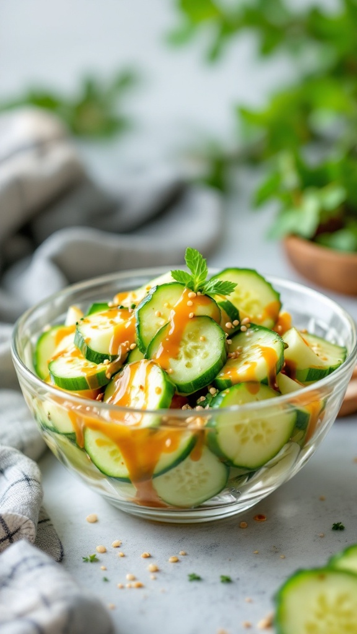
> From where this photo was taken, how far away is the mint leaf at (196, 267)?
roughly 0.496 m
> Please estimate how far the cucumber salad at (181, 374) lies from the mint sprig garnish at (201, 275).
roughly 0.049 m
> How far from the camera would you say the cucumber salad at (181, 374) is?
roughly 0.470 m
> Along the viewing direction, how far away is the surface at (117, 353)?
roughly 0.491 m
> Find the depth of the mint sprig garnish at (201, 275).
roughly 0.491 m
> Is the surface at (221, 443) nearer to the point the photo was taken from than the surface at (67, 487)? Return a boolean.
true
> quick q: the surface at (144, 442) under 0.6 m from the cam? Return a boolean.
true
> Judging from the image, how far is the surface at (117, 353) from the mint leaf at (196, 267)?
roughly 0.053 m
